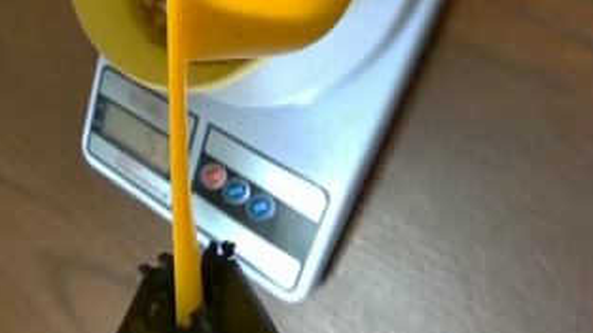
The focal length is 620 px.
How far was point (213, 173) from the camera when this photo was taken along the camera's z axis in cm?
29.7

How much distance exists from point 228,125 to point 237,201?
1.43 inches

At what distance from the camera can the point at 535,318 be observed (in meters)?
0.265

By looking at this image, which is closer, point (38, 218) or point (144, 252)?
point (144, 252)

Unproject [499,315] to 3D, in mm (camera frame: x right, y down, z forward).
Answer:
(77, 57, 270)

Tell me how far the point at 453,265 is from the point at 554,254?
3.7cm

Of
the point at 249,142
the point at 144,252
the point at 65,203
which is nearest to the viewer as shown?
the point at 249,142

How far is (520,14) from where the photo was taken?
0.817 feet

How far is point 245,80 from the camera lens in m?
0.262

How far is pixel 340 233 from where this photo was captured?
29.4cm

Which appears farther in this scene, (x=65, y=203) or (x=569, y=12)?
(x=65, y=203)

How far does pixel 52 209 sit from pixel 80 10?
0.596 ft

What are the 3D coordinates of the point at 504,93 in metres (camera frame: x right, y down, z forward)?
(0.079, -0.029, 0.256)

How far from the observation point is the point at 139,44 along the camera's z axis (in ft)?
0.804

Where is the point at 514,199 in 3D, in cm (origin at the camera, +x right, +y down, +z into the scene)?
(8.2, 1.2, 26.1)

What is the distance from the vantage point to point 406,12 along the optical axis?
237mm

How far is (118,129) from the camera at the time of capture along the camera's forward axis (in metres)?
0.321

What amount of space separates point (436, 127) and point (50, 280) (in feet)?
0.861

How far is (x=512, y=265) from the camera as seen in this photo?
0.265 m

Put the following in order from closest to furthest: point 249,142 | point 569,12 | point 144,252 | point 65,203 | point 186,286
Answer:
point 186,286 → point 569,12 → point 249,142 → point 144,252 → point 65,203

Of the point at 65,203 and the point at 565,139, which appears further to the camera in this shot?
the point at 65,203

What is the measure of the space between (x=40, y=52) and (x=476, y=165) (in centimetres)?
26.3

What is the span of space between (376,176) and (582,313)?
0.089 m
